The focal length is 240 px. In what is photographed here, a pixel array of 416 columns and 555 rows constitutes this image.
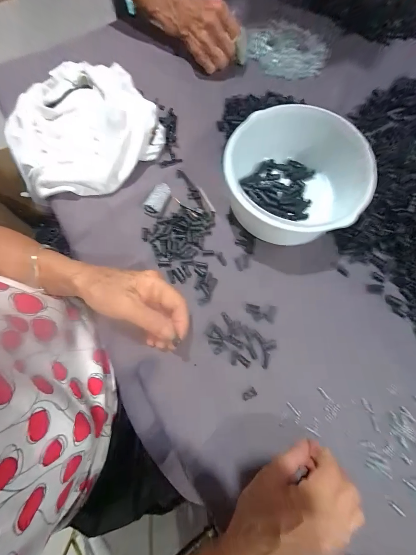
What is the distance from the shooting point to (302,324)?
0.962 feet

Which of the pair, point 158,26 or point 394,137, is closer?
point 394,137

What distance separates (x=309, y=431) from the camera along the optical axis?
25.8 centimetres

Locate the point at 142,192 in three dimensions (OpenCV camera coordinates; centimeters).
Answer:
(-9.3, -12.2, 34.1)

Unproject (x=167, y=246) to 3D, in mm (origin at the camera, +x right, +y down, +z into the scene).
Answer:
(-54, -41, 318)

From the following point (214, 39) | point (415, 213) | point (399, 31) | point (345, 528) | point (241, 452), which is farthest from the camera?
point (399, 31)

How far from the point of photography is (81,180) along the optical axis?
0.325m

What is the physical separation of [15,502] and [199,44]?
576 mm

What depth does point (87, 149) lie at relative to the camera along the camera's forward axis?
0.324 meters

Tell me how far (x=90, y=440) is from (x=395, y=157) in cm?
48.5

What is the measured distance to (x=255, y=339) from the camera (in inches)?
11.19

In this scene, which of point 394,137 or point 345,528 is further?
point 394,137

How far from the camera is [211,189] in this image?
1.113 ft

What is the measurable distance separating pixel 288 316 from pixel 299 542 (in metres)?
0.192

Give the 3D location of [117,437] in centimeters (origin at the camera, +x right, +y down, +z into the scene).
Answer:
(-12.2, 21.6, 32.2)

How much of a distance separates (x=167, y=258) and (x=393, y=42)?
545 millimetres

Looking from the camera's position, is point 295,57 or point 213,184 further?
point 295,57

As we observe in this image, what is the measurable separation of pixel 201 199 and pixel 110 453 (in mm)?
365

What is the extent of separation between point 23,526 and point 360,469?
30.7 centimetres

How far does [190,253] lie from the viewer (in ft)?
1.034

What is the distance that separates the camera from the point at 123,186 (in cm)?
34.2

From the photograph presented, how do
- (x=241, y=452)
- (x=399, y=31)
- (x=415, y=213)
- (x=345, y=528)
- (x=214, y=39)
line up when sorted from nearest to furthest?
(x=345, y=528)
(x=241, y=452)
(x=415, y=213)
(x=214, y=39)
(x=399, y=31)

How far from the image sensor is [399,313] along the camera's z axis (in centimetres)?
29.0
